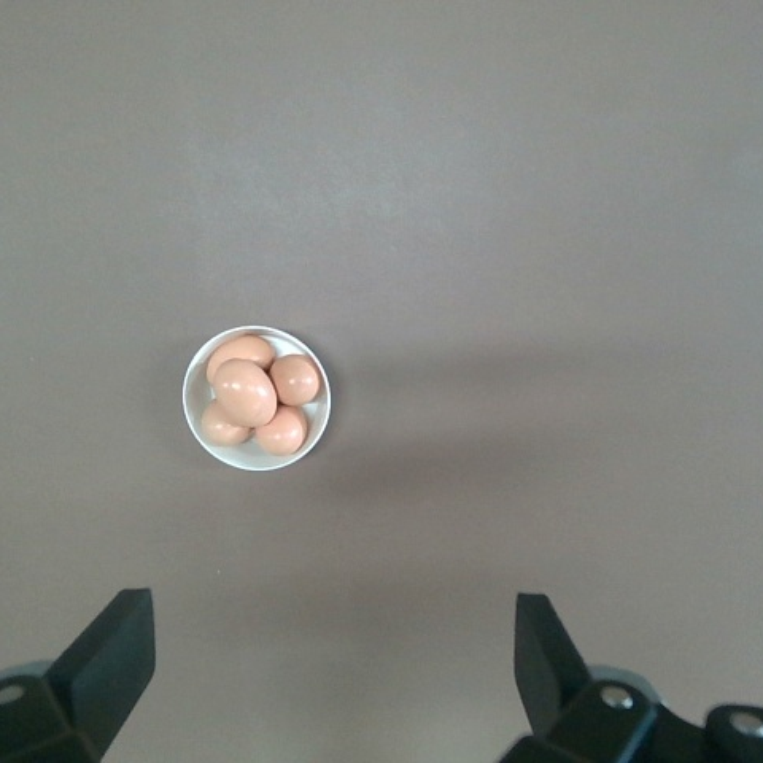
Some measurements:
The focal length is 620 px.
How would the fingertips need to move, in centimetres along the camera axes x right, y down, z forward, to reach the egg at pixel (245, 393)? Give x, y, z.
(-9.5, -5.2, 31.3)

